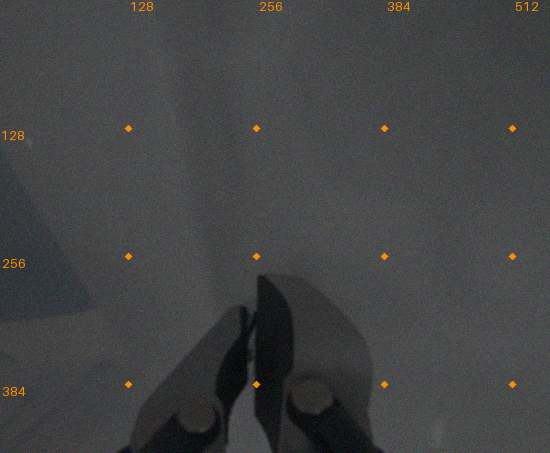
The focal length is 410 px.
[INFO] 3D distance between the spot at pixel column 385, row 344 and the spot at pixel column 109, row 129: 4.3 inches
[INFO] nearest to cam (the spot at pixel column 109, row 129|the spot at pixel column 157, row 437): the spot at pixel column 157, row 437
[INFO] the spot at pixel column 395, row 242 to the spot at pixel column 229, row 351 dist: 2.1 inches
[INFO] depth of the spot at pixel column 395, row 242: 4.4 inches
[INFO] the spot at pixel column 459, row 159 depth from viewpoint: 3.8 inches
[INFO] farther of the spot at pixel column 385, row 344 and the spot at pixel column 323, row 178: the spot at pixel column 385, row 344
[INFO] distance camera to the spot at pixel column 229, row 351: 4.0 inches
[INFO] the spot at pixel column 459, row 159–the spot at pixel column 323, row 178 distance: 1.3 inches
